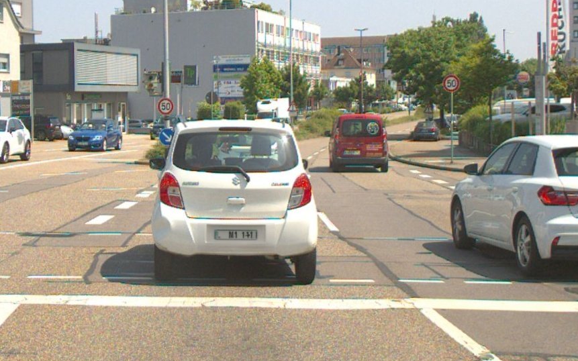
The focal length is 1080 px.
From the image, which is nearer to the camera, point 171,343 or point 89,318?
point 171,343

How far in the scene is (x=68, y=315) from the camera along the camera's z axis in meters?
8.58

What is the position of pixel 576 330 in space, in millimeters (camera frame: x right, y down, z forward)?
(2135, 1063, 8502)

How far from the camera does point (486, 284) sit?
10780mm

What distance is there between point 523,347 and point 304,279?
3132 millimetres

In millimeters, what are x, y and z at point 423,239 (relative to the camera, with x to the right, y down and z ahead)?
(1795, 760, 15045)

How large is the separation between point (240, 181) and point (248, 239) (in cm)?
52

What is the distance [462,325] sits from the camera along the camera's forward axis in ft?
28.1

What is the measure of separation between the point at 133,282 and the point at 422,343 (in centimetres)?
352

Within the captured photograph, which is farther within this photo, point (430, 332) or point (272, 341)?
point (430, 332)

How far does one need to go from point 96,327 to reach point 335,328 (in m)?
1.81

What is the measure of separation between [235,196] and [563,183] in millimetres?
3264

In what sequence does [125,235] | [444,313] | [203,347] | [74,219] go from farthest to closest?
[74,219], [125,235], [444,313], [203,347]

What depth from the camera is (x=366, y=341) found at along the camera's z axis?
26.0 feet

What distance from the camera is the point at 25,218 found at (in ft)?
55.6

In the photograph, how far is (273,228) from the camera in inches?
395

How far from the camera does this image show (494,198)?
12759 millimetres

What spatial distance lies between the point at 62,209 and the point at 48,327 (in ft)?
36.0

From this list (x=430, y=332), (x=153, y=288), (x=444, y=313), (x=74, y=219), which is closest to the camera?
(x=430, y=332)

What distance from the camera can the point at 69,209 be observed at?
61.8ft

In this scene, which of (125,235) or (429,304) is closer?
(429,304)

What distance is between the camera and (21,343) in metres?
7.49

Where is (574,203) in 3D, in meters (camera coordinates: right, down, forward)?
(2.70, 0.20, 10.78)
